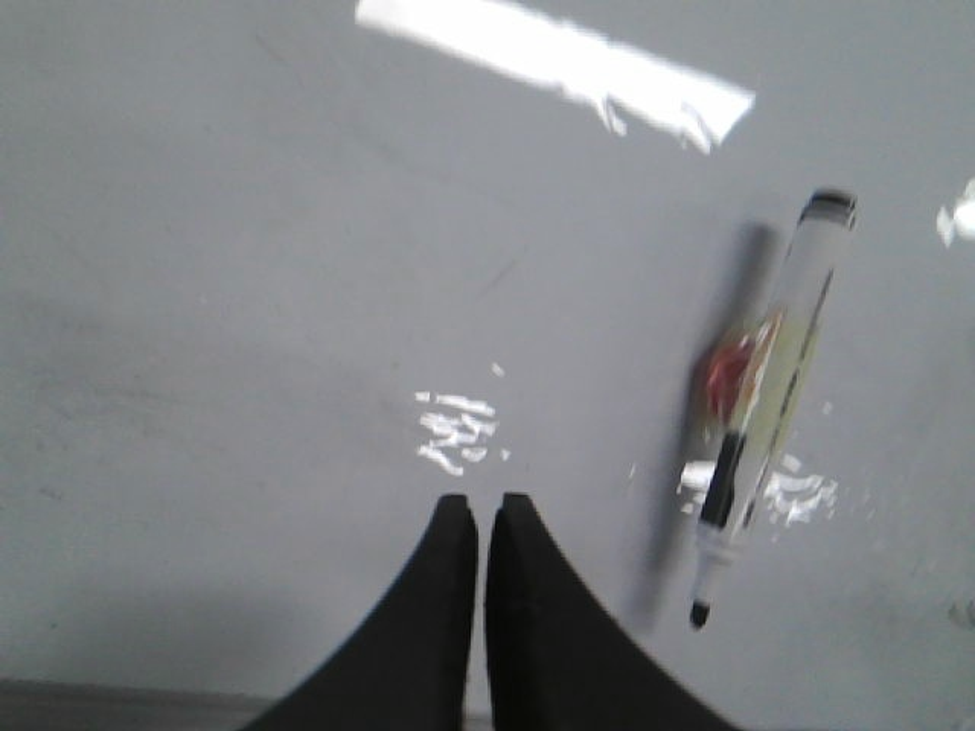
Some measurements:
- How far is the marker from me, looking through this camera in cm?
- around 23.8 cm
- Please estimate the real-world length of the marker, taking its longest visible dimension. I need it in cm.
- around 14.5 cm
